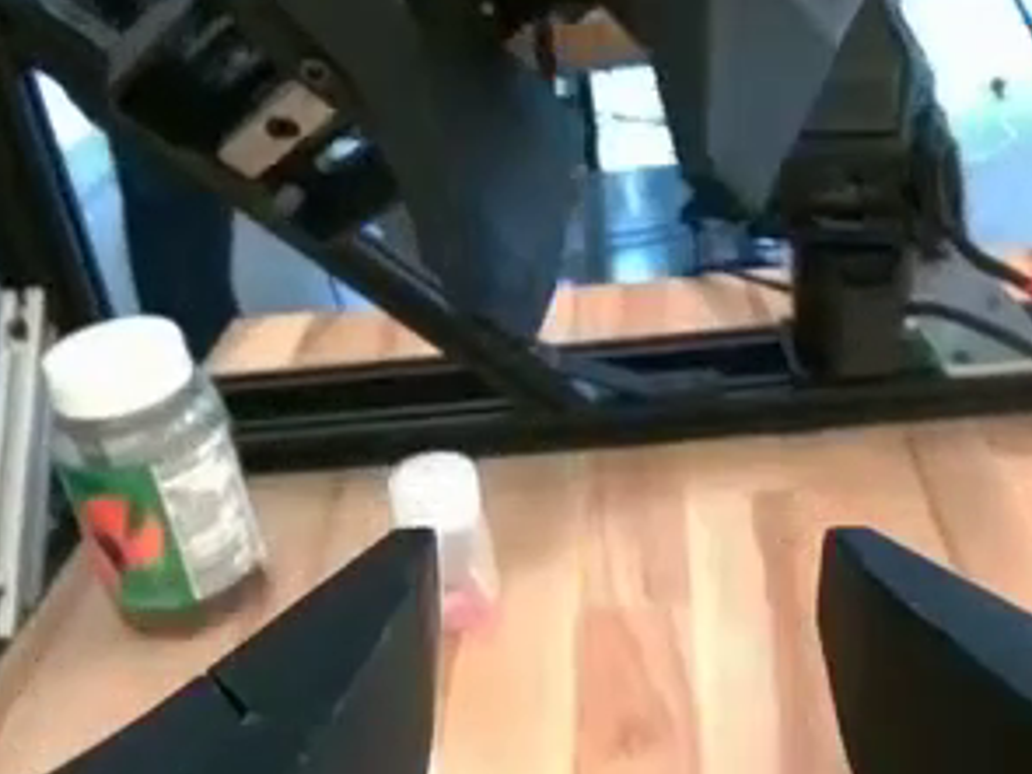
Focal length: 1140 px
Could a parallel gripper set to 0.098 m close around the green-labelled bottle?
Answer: Yep.
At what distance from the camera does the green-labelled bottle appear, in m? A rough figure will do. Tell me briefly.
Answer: The camera is 0.41 m from the green-labelled bottle.
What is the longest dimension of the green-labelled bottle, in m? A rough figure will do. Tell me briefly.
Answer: That's around 0.11 m.
